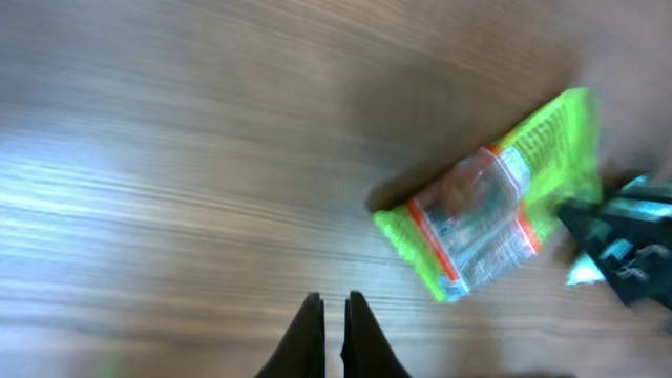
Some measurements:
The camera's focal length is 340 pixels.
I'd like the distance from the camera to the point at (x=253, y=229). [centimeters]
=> Somewhere near 23.1cm.
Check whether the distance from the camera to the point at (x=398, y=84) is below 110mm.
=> nope
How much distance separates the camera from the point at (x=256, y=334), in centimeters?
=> It's 28.2cm away.
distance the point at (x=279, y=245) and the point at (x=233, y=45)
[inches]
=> 5.3in
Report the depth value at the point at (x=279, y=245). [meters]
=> Its depth is about 0.244m.
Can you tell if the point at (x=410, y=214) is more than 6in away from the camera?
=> yep
